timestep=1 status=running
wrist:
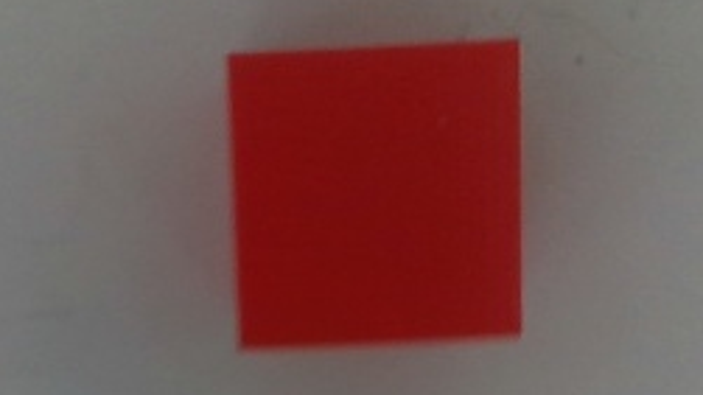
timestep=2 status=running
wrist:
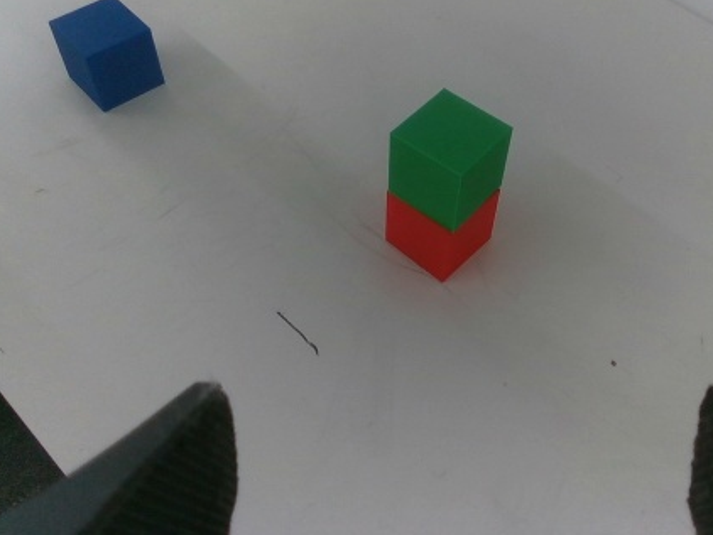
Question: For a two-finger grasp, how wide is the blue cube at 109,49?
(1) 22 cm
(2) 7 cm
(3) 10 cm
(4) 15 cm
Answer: 2

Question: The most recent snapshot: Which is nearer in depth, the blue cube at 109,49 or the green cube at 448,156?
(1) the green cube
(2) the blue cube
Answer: 1

